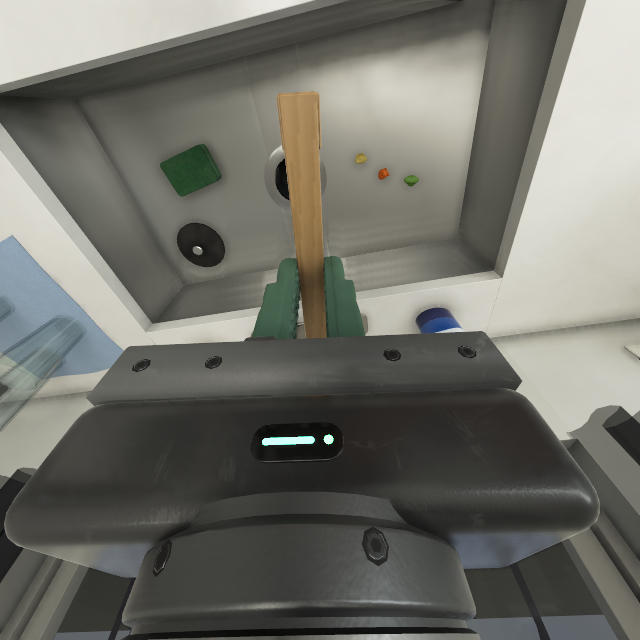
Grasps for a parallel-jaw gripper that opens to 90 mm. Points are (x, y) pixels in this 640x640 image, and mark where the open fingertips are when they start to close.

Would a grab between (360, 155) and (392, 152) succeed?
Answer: No

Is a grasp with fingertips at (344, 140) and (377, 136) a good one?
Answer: No

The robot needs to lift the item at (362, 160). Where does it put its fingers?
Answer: [[345, 160], [376, 156]]

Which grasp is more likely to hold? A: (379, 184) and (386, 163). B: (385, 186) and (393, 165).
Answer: A

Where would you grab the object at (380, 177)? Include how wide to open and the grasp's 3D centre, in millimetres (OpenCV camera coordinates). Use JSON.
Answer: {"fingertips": [[370, 174], [397, 173]], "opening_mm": 56, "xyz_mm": [134, -306, 540]}

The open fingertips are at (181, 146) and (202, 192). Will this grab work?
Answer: Yes

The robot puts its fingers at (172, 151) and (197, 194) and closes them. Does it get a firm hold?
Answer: Yes

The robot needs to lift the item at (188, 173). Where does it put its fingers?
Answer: [[179, 146], [206, 191]]

